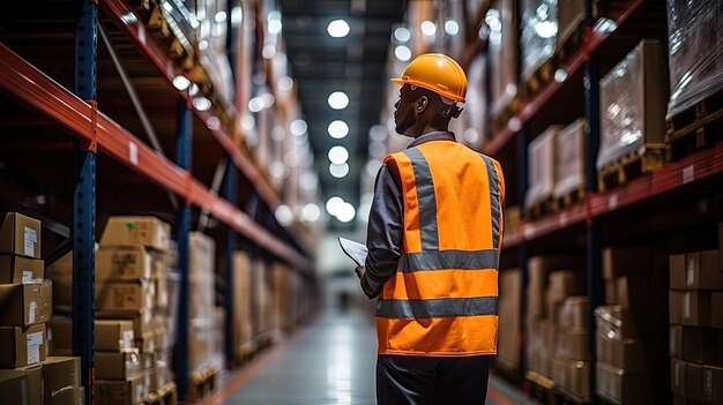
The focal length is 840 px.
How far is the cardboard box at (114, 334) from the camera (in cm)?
503.1
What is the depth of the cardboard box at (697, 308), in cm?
426.6
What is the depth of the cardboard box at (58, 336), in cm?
487.1
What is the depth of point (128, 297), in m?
5.25
